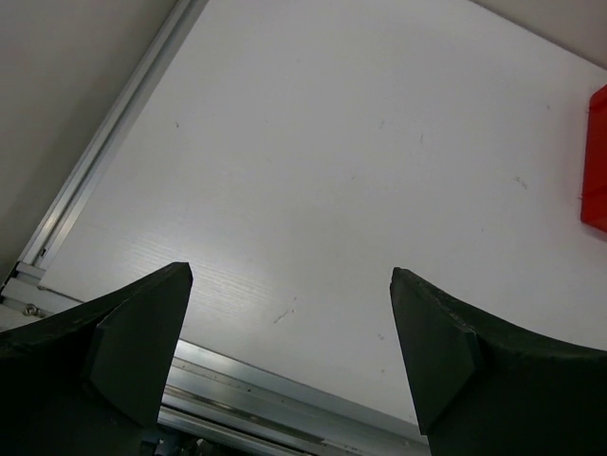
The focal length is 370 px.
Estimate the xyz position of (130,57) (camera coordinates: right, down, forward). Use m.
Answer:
(-0.236, -0.237, 0.502)

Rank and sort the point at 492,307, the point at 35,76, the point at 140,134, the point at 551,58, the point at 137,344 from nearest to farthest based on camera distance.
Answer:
the point at 137,344, the point at 35,76, the point at 140,134, the point at 492,307, the point at 551,58

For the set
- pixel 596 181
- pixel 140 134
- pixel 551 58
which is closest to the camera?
pixel 140 134

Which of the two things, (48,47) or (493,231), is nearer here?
(48,47)

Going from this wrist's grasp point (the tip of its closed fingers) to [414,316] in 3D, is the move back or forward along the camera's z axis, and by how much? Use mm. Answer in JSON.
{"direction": "back", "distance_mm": 33}

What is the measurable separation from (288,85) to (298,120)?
0.186 ft

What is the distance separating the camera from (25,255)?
416mm

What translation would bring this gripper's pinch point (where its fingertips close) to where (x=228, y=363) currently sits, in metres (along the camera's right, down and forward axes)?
(-0.079, 0.132, 0.270)

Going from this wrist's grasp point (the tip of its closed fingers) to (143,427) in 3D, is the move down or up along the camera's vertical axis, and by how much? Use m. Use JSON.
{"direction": "down", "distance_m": 0.041}

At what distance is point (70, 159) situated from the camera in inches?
18.02

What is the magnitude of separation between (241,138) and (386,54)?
277 mm

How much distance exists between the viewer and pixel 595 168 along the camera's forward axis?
0.581 m

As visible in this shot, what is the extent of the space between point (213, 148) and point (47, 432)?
43.9cm

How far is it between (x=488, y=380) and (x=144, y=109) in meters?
0.503

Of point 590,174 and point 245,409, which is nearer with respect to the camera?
point 245,409

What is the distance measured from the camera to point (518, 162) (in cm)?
58.1

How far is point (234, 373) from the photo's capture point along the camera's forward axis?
0.419m

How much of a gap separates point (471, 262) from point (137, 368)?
1.639ft

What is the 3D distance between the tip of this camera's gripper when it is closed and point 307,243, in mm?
325

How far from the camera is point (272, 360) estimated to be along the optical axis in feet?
1.409

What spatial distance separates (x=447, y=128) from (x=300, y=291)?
0.340 metres

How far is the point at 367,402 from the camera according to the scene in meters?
0.440

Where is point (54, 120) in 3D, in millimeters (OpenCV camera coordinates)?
(-274, -123, 406)

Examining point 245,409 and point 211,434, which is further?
point 245,409

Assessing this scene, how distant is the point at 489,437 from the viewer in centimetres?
7.4

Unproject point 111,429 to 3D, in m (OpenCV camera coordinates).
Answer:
(-0.047, 0.049, 0.091)

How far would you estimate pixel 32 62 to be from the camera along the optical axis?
349mm
